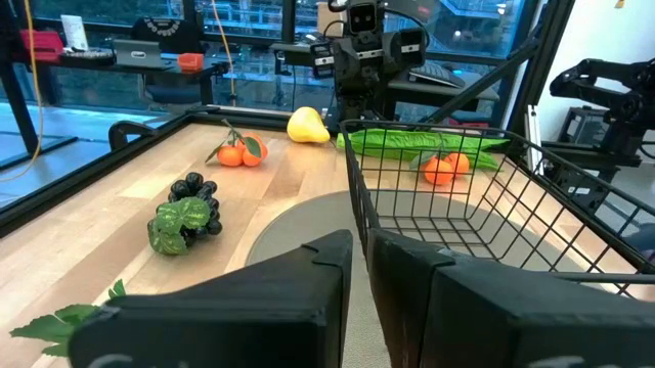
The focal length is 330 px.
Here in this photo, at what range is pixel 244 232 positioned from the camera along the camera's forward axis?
40.9cm

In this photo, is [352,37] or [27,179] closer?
[352,37]

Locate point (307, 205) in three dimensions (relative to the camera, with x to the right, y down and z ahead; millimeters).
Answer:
(-34, 27, 485)

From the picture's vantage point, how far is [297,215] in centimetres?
45.8

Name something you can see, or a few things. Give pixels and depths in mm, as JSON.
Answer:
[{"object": "lemon", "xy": [306, 125], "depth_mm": 670}]

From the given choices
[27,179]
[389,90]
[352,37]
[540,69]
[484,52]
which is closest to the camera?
[352,37]

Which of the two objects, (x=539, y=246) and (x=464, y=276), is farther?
(x=539, y=246)

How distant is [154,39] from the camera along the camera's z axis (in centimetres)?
280.2

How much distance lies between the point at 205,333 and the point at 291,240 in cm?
36.1

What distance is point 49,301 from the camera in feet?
0.931

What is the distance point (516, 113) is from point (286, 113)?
0.554 metres

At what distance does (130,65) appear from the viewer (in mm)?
1767

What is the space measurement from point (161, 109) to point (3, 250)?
3.131 m

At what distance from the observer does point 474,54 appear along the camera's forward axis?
2878 millimetres

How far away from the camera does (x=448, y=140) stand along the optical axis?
1.995 ft

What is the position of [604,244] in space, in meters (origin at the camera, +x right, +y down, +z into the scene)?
(0.387, 0.082, 0.463)

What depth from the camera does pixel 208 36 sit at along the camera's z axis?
285.2cm

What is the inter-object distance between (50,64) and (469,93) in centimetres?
206.9
